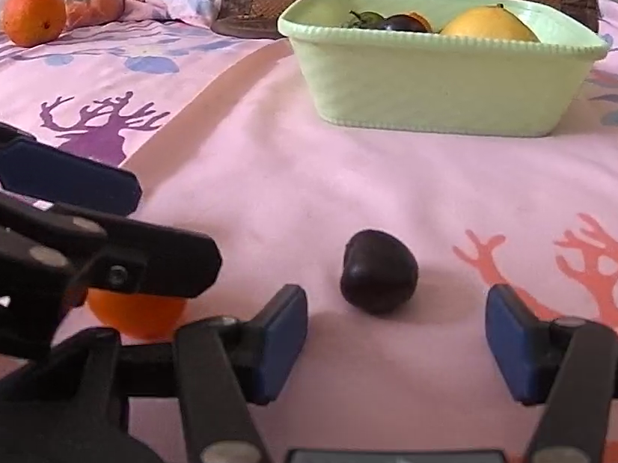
<question>Can you estimate how wide the dark plum near 378,271 actually is?</question>
<answer>I'd put it at 0.023 m.</answer>
<question>Now find how far the orange near 32,15 is from the dark plum near 378,271.</question>
<answer>Best guess: 0.462 m.</answer>
<question>distance from camera to the dark plum near 378,271?</question>
<answer>0.161 m.</answer>
<question>What is the distance between the camera and the orange near 32,15?</question>
<answer>I'd estimate 0.431 m.</answer>
